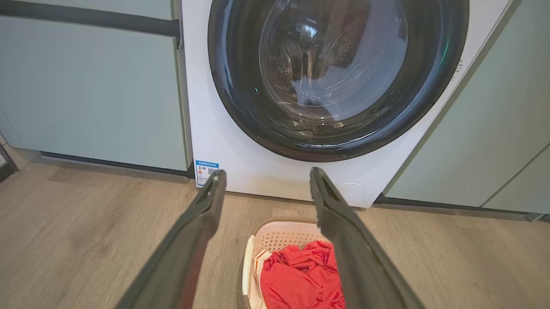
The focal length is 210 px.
nearest pick (the spot at (457, 137), the spot at (179, 62)) - the spot at (179, 62)
the spot at (129, 167) or the spot at (475, 116) nearer camera - the spot at (475, 116)
the spot at (258, 68) range from camera - 0.46 metres
